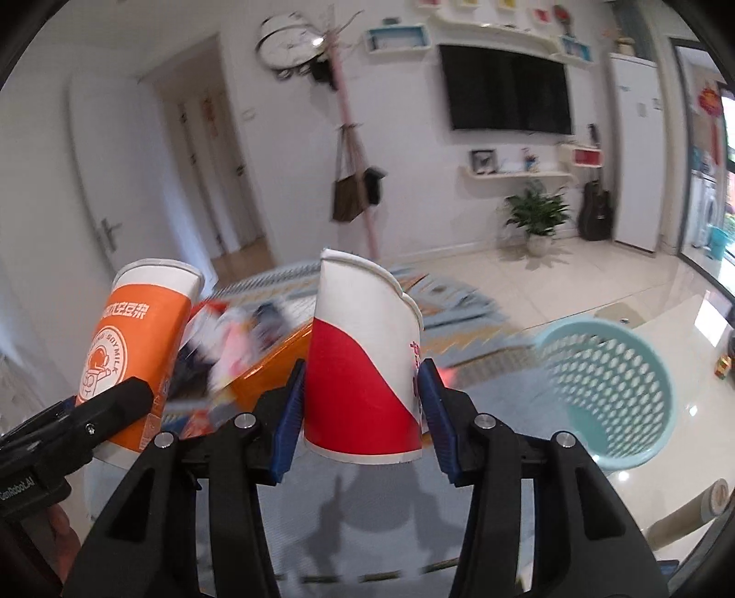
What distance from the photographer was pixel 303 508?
0.17 meters

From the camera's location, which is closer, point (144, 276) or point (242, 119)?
point (144, 276)

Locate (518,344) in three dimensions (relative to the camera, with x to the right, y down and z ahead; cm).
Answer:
(15.6, 4.6, 25.7)

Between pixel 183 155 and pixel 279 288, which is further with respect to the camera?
pixel 183 155

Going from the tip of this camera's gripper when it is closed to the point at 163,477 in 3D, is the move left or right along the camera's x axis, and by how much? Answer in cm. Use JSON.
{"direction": "left", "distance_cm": 5.4}

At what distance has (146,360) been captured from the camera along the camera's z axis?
106 millimetres

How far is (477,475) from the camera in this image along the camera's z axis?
0.203ft

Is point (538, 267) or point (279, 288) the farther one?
point (538, 267)

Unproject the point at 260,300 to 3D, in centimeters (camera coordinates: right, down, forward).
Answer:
(-16.6, 0.1, 42.5)

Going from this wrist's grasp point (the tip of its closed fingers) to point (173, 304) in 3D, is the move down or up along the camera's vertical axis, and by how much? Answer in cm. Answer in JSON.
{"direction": "up", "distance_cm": 3.4}

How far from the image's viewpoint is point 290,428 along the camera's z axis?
0.278ft

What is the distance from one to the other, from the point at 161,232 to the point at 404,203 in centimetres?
172.7

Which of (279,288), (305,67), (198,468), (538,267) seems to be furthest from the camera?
(538,267)

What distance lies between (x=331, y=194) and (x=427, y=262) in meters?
0.81

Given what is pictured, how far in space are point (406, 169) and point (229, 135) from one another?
2253 millimetres

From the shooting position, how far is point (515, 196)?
5.612ft

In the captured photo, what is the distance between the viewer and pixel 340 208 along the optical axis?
4.853ft

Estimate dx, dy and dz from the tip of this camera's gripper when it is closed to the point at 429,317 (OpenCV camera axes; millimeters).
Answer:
(70, -16, 185)

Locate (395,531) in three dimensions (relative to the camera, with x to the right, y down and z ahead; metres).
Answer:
(0.019, 0.155, 0.141)

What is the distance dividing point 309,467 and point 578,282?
1.90 meters

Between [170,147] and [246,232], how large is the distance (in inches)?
61.42

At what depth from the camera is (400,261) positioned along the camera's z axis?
1.98m

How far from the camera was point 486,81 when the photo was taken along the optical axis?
4.244 ft

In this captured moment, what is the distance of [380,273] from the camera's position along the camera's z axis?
0.11 meters

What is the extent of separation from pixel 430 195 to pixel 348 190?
61.2cm

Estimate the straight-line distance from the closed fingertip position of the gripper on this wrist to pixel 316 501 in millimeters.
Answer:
127

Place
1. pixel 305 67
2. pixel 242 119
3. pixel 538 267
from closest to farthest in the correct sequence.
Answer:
pixel 305 67
pixel 242 119
pixel 538 267
